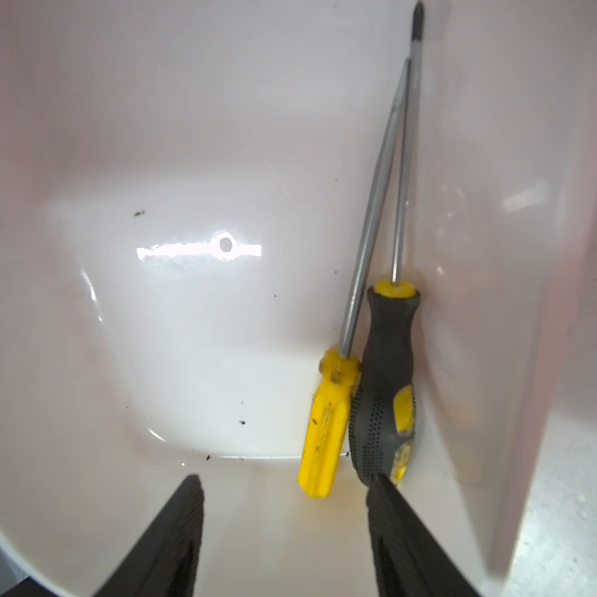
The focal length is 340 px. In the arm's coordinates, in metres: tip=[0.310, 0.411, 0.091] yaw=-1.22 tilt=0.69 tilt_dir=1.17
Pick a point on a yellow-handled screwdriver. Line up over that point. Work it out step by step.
Yellow-handled screwdriver: pixel (326, 416)
Spot straight below the gripper: (352, 436)
Gap right in the image ≈ -0.010 m
Gap up in the image ≈ 0.007 m
Image right, in the arm's axes = (cos(yaw), sin(yaw)) = (cos(-1.22), sin(-1.22)) = (0.344, -0.939)
Image up, in the arm's axes = (-sin(yaw), cos(yaw)) = (0.939, 0.344)
Move = gap right × image right + gap up × image up = -0.010 × (0.344, -0.939) + 0.007 × (0.939, 0.344) = (0.003, 0.012) m
Goal = tip + move = (0.310, 0.411) + (0.003, 0.012) = (0.313, 0.423) m
Distance to move = √(0.003² + 0.012²) = 0.012 m
Lined up to begin with (within 0.02 m)? 0.012 < 0.02, so yes
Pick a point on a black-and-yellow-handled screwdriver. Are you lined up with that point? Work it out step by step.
Black-and-yellow-handled screwdriver: pixel (385, 364)
Spot straight below the gripper: (352, 436)
Gap right in the image ≈ 0.013 m
Gap up in the image ≈ 0.028 m
Image right, in the arm's axes = (cos(yaw), sin(yaw)) = (cos(-1.22), sin(-1.22)) = (0.344, -0.939)
Image up, in the arm's axes = (-sin(yaw), cos(yaw)) = (0.939, 0.344)
Move = gap right × image right + gap up × image up = 0.013 × (0.344, -0.939) + 0.028 × (0.939, 0.344) = (0.031, -0.003) m
Goal = tip + move = (0.310, 0.411) + (0.031, -0.003) = (0.341, 0.408) m
Distance to move = √(0.031² + (-0.003)²) = 0.031 m
Lined up (within 0.02 m)? 0.031 ≥ 0.02, so no
